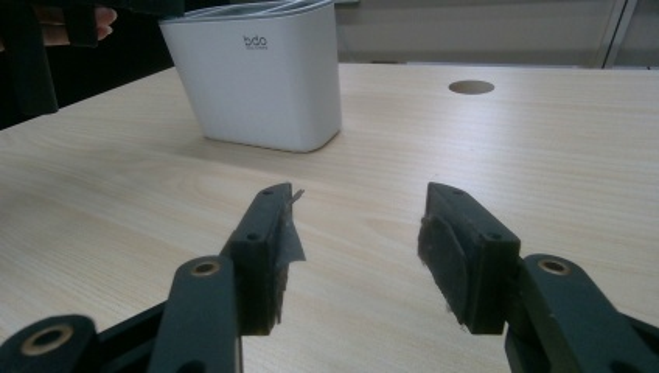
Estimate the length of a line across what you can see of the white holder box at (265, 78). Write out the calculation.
Real size ≈ 14.2 cm
Edges: (183, 84), (338, 73)
Size in pixels = √((338 - 183)² + (84 - 73)²) = 155 px
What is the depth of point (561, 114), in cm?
30.5
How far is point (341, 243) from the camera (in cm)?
20.1
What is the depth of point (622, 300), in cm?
15.0
